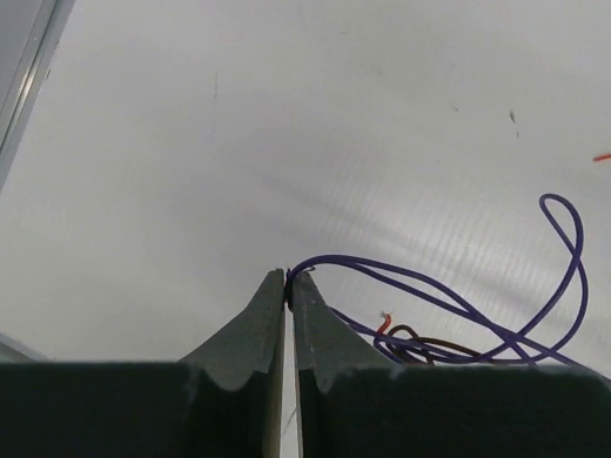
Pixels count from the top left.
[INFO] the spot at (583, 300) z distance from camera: 0.280 m
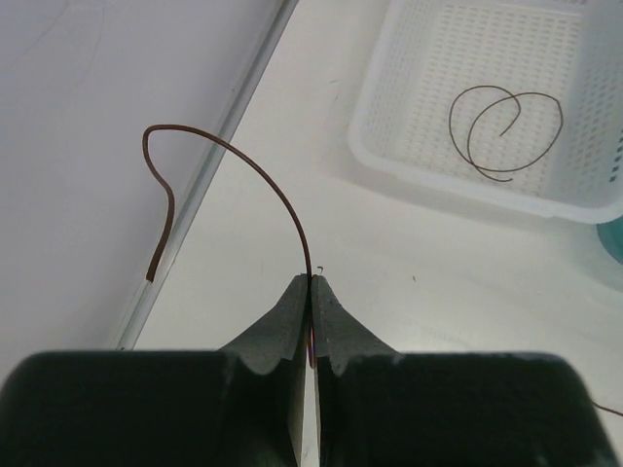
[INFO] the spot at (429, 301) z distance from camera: 0.431 m
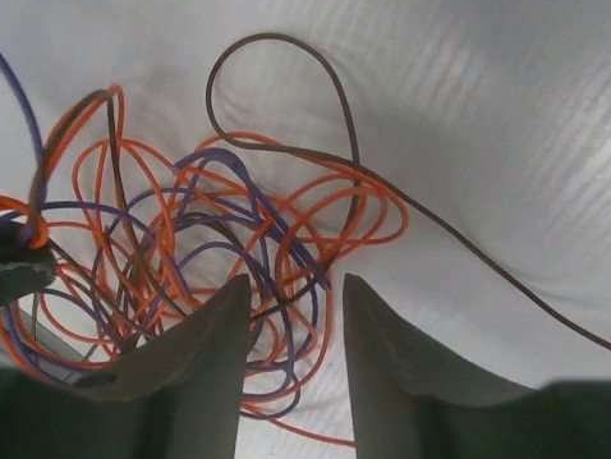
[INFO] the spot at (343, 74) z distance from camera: 0.156 m
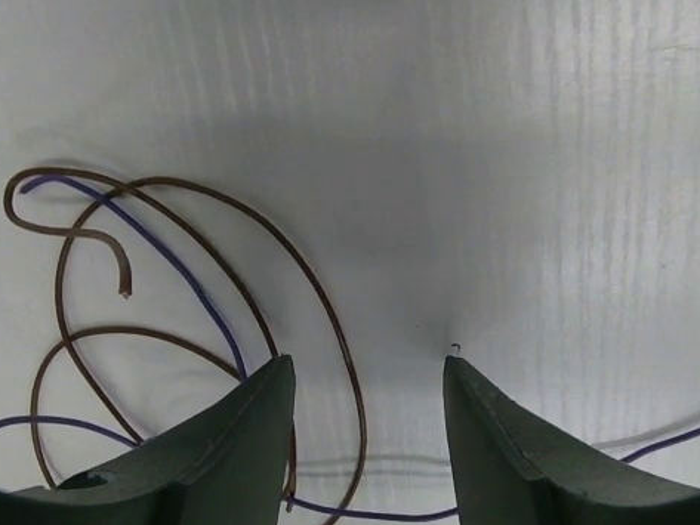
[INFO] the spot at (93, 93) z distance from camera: 0.140 m
